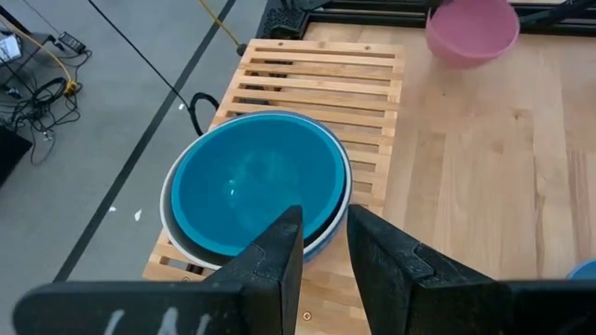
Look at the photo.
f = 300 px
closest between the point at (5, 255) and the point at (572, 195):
point at (572, 195)
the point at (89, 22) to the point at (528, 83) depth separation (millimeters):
1935
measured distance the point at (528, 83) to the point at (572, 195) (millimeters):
233
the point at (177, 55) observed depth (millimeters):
2087
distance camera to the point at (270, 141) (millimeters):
314
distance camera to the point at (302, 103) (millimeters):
427
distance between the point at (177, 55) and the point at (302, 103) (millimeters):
1999
